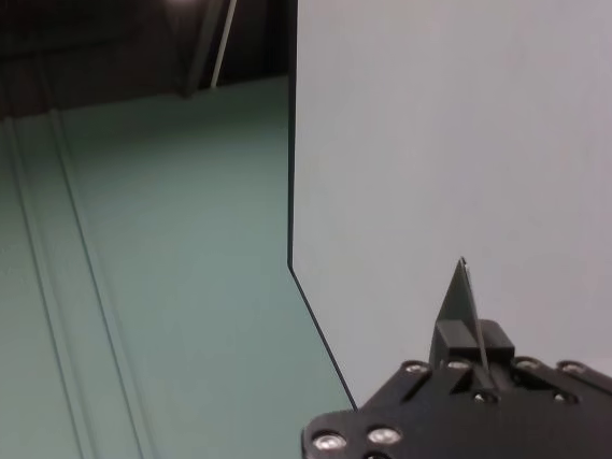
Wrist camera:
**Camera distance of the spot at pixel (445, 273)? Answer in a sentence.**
Its depth is about 43 cm.

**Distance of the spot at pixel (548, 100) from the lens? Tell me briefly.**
Depth: 29 cm.

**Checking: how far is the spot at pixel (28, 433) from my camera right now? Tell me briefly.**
Somewhere near 123 cm.

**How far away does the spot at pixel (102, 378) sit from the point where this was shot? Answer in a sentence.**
It's about 131 cm away.

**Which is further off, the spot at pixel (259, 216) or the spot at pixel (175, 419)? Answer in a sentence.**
The more distant is the spot at pixel (259, 216).

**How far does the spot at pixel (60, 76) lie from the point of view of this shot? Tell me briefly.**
Approximately 193 cm.

